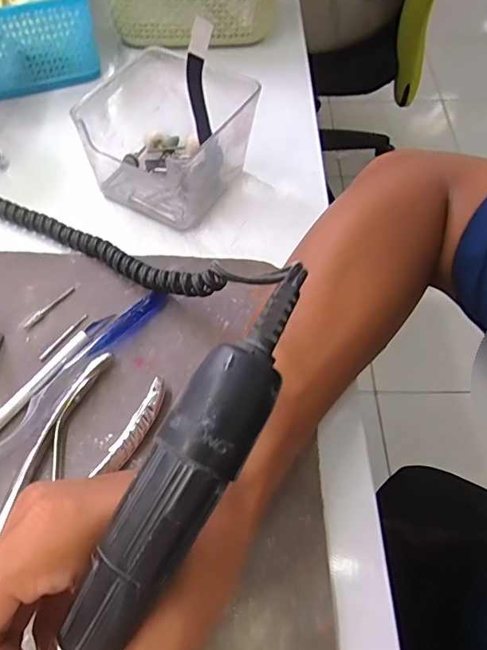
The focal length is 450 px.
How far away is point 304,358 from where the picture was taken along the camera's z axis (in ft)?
0.733

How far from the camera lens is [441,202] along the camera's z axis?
0.289m

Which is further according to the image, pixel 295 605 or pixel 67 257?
pixel 67 257

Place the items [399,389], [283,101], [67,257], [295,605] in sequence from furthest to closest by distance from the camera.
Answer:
[399,389], [283,101], [67,257], [295,605]

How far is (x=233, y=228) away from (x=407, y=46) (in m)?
1.017

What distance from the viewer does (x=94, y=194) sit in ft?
1.205

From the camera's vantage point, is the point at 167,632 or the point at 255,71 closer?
the point at 167,632

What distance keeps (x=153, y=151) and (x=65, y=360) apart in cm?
19.2

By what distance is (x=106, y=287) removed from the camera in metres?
0.308

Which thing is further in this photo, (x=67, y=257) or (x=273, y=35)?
(x=273, y=35)

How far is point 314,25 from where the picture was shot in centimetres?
113.4

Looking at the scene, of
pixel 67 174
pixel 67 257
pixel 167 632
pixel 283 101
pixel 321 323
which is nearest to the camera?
pixel 167 632

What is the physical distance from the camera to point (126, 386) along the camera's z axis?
263 mm

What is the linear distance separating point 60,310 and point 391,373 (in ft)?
3.396

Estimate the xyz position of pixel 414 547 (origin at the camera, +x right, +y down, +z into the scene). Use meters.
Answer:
(0.164, 0.220, 0.432)

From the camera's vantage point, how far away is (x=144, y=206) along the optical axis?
0.348 meters

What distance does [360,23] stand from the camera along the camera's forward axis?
3.715 ft

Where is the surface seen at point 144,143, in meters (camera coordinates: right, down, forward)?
(-0.081, -0.137, 0.386)

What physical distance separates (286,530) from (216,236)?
0.211m

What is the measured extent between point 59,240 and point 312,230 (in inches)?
6.96

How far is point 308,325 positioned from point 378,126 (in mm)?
1721

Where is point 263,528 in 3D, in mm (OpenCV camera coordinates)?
(10, 106, 222)

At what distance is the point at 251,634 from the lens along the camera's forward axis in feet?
0.622
